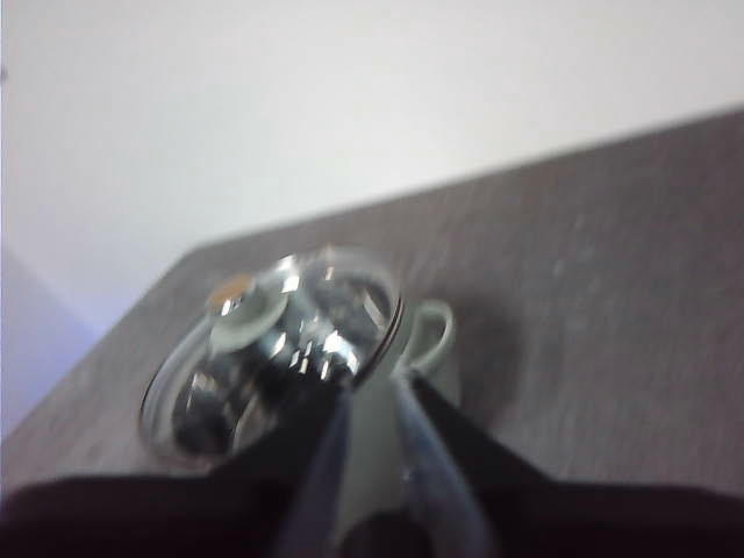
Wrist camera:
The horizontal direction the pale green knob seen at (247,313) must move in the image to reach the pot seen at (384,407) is right.
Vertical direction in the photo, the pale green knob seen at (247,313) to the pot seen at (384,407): down.
